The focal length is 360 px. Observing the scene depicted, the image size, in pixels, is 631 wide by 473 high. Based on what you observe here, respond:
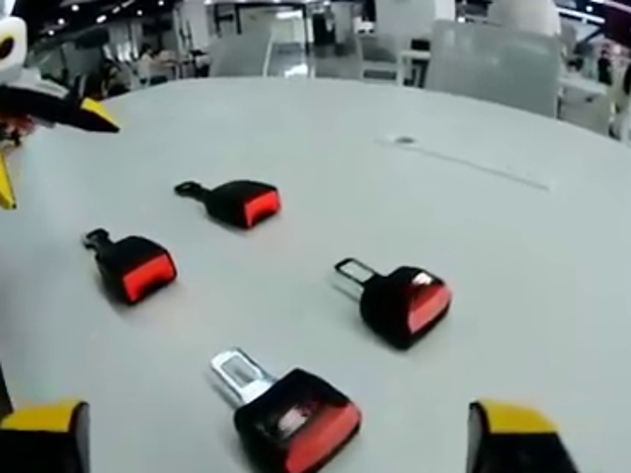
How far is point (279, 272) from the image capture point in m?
0.288

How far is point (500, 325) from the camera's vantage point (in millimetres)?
232

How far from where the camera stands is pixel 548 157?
550 mm

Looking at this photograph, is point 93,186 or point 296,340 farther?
point 93,186

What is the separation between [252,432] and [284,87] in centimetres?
114.3

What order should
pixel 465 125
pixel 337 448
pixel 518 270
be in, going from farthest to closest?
pixel 465 125
pixel 518 270
pixel 337 448

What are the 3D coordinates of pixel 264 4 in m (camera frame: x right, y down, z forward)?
(-0.781, -4.273, 5.587)

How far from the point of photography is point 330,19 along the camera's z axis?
214.31 inches

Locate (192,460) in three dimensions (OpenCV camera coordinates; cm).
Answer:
(-5.9, 11.5, 15.1)

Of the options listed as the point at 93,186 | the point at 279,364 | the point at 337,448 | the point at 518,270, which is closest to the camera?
the point at 337,448

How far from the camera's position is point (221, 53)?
173.5 cm

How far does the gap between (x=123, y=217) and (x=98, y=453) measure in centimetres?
29.5

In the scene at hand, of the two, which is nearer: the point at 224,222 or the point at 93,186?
the point at 224,222

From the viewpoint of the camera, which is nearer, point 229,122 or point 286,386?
point 286,386

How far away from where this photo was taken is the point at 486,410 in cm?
9.7

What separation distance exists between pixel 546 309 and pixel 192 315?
10.79 inches

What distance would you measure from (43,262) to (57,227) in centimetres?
8.0

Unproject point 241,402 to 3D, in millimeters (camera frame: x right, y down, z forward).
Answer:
(-39, 93, 185)

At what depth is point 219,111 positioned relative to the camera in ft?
2.747

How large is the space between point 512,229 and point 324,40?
20.216ft

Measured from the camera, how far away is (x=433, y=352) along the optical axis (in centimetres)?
21.5

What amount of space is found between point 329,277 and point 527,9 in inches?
96.28

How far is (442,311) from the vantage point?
8.83 inches
